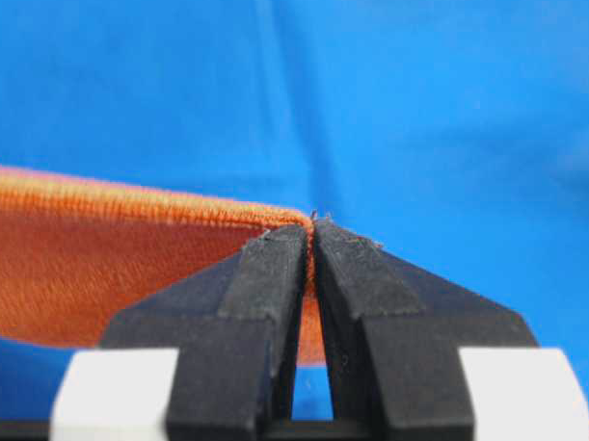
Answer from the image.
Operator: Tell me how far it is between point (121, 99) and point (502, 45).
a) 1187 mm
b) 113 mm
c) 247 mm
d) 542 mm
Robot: c
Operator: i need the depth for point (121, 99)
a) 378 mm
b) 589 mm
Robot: a
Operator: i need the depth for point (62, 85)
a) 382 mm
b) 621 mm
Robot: a
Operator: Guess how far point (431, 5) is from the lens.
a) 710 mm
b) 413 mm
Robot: b
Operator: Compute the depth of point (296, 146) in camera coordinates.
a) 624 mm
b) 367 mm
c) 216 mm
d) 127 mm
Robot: b
